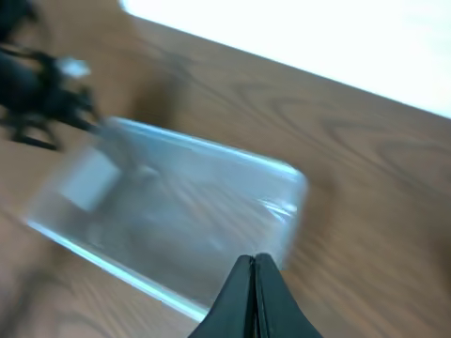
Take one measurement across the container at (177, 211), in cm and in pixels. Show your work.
Actual size ≈ 24.6 cm
Edge pixels: (129, 283), (207, 140)
Size in the image = √((207 - 129)² + (283 - 140)²) = 163 px
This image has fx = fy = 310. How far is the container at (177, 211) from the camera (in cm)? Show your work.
Depth = focal length · actual size / size in the image = 310 · 24.6 / 163 = 46.8 cm
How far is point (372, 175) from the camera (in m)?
0.44
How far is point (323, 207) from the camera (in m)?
0.42
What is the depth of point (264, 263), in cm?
8.4
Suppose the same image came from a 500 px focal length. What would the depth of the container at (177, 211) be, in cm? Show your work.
Depth = focal length · actual size / size in the image = 500 · 24.6 / 163 = 75.5 cm
